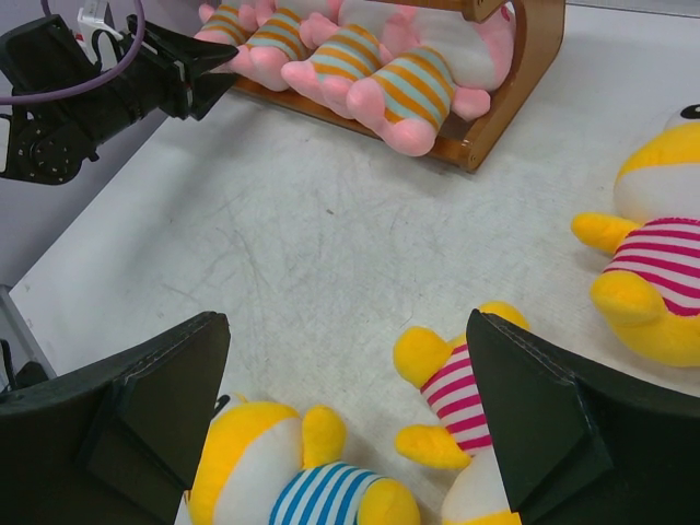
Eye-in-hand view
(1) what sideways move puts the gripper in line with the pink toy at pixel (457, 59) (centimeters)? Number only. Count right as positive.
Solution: +10.3
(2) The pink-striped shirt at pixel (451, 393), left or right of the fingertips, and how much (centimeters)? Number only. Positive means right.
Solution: +7.0
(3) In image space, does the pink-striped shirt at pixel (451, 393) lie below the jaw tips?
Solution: Yes.
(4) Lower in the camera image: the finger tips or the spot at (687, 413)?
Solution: The spot at (687, 413).
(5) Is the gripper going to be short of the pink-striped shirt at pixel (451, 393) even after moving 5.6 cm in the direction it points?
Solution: No.
